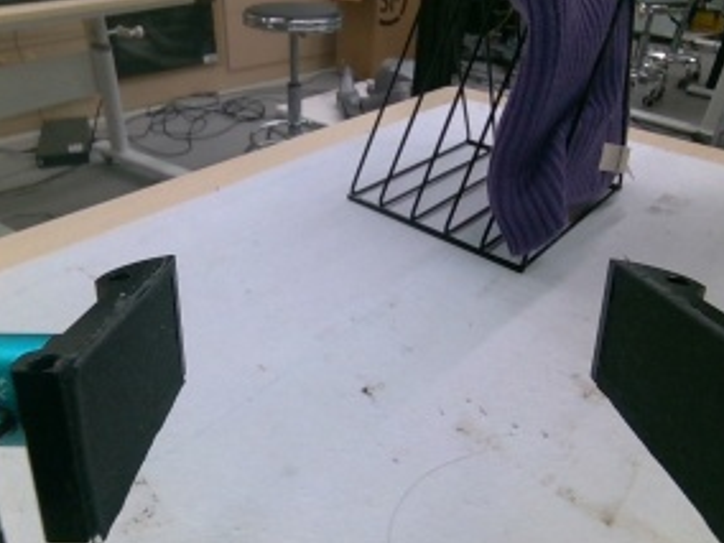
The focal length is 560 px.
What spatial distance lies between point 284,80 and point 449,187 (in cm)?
281.1

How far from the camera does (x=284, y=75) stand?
308.6 centimetres

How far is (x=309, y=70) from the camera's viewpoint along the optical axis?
10.455ft

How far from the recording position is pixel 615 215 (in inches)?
18.41

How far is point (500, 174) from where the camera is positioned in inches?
14.23

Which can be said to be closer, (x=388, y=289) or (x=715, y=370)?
(x=715, y=370)

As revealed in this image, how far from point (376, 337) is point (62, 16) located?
132.2 cm

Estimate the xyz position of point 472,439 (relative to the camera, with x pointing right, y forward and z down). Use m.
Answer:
(0.052, 0.266, 0.080)

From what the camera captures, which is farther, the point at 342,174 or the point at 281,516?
the point at 342,174

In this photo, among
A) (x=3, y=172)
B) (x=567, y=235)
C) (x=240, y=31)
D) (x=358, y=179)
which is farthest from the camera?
(x=240, y=31)

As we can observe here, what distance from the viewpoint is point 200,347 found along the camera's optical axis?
0.31 m

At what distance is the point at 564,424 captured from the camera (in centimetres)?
27.7

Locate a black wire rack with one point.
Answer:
(437, 166)

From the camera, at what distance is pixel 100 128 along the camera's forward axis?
2.23 meters

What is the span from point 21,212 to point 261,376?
1.75 m

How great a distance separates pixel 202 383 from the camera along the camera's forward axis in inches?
11.25

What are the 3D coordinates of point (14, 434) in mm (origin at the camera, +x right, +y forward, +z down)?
(-47, 72, 22)

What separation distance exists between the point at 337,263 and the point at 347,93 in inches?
88.80
